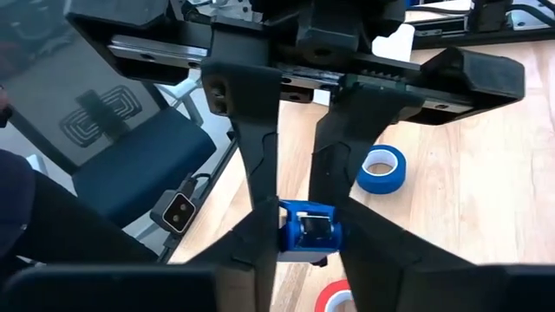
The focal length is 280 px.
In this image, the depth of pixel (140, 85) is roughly 119 cm.
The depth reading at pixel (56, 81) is 103 cm.
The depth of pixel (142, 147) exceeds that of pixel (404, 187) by 80 cm.
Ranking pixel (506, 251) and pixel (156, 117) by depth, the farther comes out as pixel (156, 117).
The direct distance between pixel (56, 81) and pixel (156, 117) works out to 37 cm.
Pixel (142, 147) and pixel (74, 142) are 27 cm apart.
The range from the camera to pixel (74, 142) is 112 cm.
